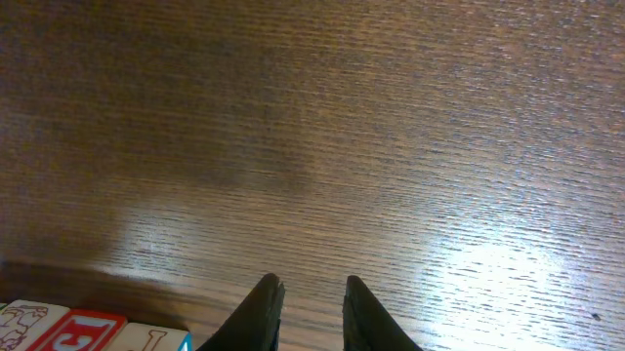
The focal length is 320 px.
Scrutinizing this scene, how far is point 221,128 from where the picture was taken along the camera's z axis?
0.383ft

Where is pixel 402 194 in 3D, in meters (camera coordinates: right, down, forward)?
(0.034, 0.007, 0.116)

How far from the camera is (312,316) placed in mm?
140

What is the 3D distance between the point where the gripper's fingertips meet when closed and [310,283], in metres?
0.04

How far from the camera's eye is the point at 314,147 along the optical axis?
115mm

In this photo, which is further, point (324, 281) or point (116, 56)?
point (324, 281)

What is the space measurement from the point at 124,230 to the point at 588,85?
0.18 meters

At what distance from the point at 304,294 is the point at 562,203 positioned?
10.4cm

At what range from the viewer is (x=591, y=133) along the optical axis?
0.10 meters

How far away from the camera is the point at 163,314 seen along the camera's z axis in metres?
0.15

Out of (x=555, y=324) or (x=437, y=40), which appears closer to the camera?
(x=437, y=40)

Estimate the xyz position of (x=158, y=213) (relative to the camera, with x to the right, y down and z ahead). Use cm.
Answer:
(-6.3, 1.6, 13.2)

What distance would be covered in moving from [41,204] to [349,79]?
143 millimetres

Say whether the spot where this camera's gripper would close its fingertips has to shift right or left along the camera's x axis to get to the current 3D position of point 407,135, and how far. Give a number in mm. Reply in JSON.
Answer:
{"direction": "right", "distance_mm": 34}

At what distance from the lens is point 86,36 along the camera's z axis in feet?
0.37

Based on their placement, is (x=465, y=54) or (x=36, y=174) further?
(x=36, y=174)

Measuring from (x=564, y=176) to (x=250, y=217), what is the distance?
114 millimetres

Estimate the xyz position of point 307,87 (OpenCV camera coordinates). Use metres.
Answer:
(-0.001, -0.030, 0.108)

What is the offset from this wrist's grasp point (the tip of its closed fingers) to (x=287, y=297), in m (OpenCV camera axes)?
(-0.009, 0.019, 0.044)

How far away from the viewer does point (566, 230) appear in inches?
4.46

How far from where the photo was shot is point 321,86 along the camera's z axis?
10.8 centimetres

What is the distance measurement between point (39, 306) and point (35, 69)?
11.5 cm

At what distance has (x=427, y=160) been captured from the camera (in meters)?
0.11

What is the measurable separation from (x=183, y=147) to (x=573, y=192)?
0.464ft

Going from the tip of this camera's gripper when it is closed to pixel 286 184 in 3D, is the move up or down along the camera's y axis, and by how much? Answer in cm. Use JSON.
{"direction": "up", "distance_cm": 3.1}
